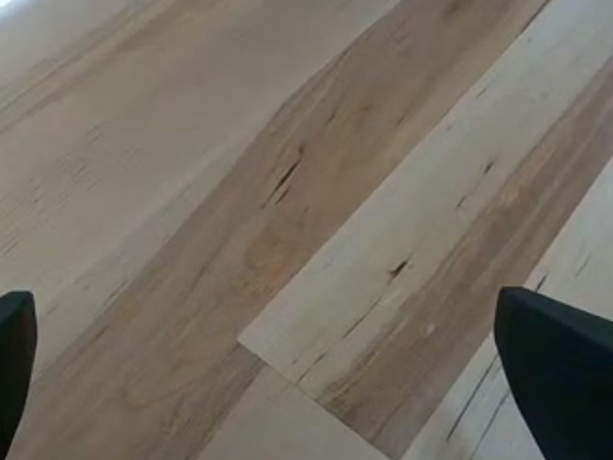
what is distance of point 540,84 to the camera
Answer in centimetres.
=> 20.3
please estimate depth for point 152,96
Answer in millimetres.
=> 199
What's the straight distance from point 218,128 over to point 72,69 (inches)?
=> 2.6
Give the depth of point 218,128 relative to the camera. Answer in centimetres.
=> 19.0
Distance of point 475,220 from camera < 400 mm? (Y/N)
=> Y.
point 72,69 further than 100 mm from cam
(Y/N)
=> Y.
